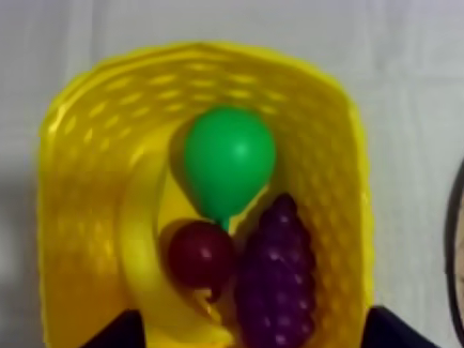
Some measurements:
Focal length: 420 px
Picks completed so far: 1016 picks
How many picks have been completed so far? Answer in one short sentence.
So far, 1016 picks have been completed.
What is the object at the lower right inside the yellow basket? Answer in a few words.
A bunch of purple grapes
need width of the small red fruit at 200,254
48 mm, roughly.
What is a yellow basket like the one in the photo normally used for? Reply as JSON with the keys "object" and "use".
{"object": "yellow basket", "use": "holding and carrying small items"}
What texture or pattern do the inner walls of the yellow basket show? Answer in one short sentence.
They have a repeating, bumpy, woven-looking pattern.
